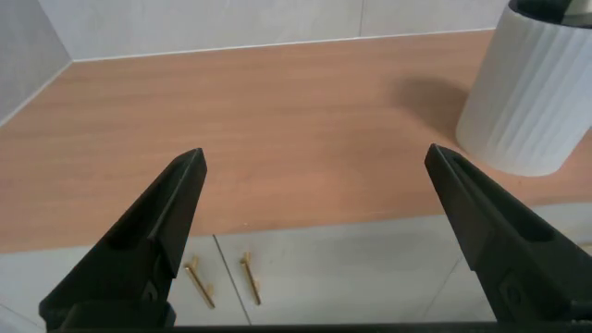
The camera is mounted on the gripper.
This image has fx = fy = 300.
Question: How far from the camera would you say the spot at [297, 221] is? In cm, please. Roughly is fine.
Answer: approx. 38 centimeters

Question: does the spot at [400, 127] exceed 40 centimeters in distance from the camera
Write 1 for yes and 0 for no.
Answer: 1

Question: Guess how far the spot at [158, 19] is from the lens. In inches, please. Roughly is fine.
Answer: approx. 30 inches

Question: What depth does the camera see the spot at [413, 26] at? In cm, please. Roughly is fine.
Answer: approx. 82 centimeters

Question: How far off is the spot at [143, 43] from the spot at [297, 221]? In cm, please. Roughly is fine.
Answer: approx. 71 centimeters

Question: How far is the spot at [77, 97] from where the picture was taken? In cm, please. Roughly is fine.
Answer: approx. 65 centimeters

